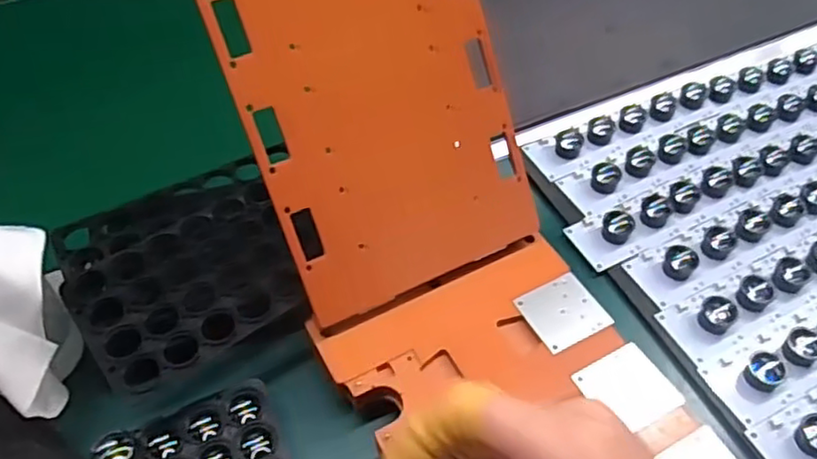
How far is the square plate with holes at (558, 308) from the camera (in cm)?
41.3
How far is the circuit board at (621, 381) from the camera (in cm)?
38.1
